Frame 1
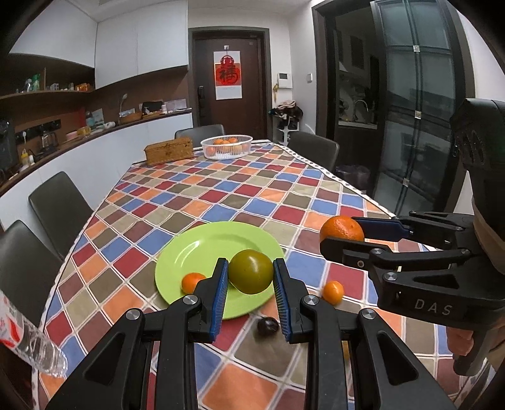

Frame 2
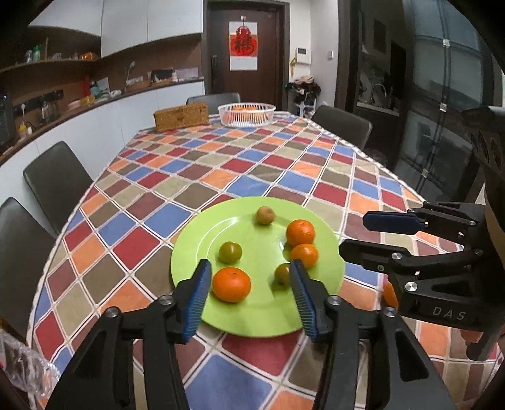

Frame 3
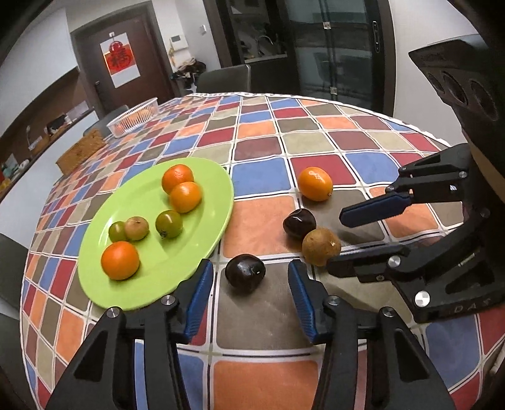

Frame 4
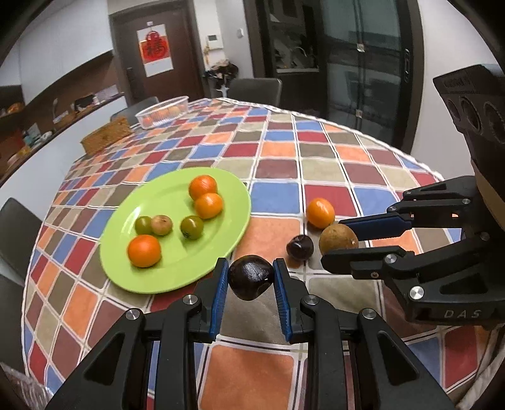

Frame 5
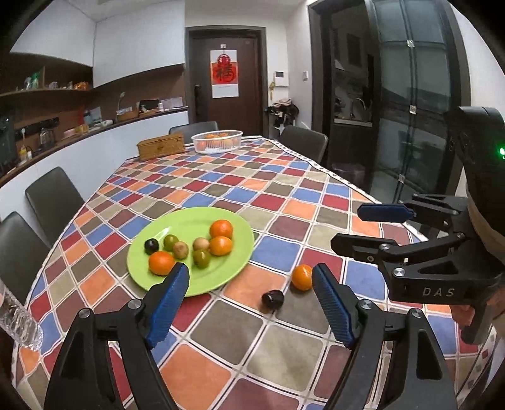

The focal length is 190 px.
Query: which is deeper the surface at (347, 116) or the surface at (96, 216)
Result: Measured from the camera, the farther of the surface at (347, 116) and the surface at (96, 216) is the surface at (347, 116).
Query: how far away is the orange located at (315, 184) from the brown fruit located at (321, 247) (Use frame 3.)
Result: distance from the brown fruit located at (321, 247) to the orange located at (315, 184) is roughly 0.068 m
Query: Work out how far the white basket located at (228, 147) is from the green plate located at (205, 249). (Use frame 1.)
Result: The segment joining the white basket located at (228, 147) and the green plate located at (205, 249) has a length of 0.592 m.
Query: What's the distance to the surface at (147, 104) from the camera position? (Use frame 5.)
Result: The range from the camera to the surface at (147, 104) is 1.652 m.
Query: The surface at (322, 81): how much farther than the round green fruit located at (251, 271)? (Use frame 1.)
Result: The surface at (322, 81) is more remote from the camera than the round green fruit located at (251, 271) by 1.420 m.
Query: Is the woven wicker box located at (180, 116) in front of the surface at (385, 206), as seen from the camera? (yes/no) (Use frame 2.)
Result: no
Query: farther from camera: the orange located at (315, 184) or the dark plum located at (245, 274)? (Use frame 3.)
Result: Out of the orange located at (315, 184) and the dark plum located at (245, 274), the one further from the camera is the orange.
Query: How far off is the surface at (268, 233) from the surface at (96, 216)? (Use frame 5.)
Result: A string stretched from the surface at (96, 216) to the surface at (268, 233) would measure 0.483 m.
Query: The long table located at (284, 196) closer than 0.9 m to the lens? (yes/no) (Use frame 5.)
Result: yes
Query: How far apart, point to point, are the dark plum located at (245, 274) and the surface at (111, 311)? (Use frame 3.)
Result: The 3D distance between the dark plum located at (245, 274) and the surface at (111, 311) comes to 0.088 m.
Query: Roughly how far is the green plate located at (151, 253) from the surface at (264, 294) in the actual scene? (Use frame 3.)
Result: The vector from the green plate located at (151, 253) to the surface at (264, 294) has a length of 0.117 m.
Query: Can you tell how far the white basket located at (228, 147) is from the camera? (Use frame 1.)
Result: The white basket located at (228, 147) sits 0.822 m from the camera.
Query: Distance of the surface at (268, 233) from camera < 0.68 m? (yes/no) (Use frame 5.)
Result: yes
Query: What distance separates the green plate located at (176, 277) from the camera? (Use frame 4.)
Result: The depth of the green plate located at (176, 277) is 0.169 m.
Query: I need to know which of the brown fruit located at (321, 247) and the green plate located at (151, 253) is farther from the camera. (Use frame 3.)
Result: Of the brown fruit located at (321, 247) and the green plate located at (151, 253), the one sitting further away is the green plate.
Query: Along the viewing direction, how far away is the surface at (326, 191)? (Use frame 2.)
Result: The surface at (326, 191) is at a depth of 0.373 m.
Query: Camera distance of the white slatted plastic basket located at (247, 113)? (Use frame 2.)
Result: The distance from the camera to the white slatted plastic basket located at (247, 113) comes out to 0.734 m.
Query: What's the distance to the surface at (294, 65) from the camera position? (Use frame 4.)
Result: The distance between the lens and the surface at (294, 65) is 2.201 m.
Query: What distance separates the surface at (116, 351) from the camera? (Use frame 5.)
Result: The distance from the camera to the surface at (116, 351) is 0.153 m.
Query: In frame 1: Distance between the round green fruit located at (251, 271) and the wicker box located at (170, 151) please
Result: The Euclidean distance from the round green fruit located at (251, 271) to the wicker box located at (170, 151) measures 0.944 m.
